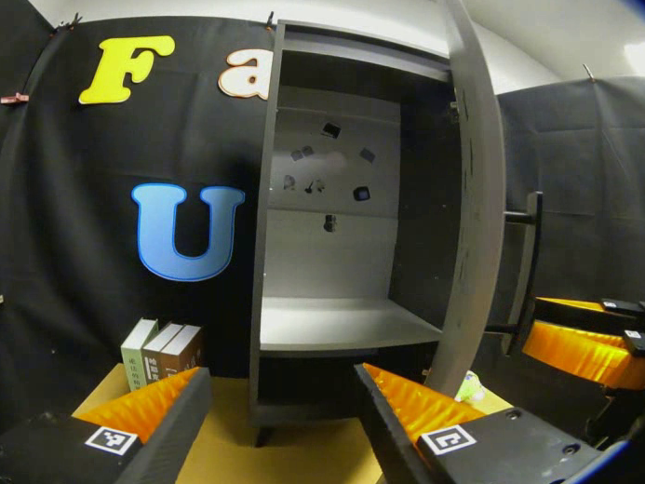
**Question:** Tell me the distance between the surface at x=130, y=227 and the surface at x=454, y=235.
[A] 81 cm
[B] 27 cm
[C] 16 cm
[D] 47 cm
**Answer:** [A] 81 cm

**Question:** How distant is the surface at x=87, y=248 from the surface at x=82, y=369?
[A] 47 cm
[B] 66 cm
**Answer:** [A] 47 cm

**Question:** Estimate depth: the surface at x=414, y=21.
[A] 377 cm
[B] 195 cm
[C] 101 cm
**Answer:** [C] 101 cm

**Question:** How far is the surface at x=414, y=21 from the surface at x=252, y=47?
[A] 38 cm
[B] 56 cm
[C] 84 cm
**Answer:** [C] 84 cm

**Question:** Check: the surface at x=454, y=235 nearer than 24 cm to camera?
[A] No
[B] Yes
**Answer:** [A] No

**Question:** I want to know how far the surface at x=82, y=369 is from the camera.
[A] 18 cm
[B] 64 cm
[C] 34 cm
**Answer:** [B] 64 cm

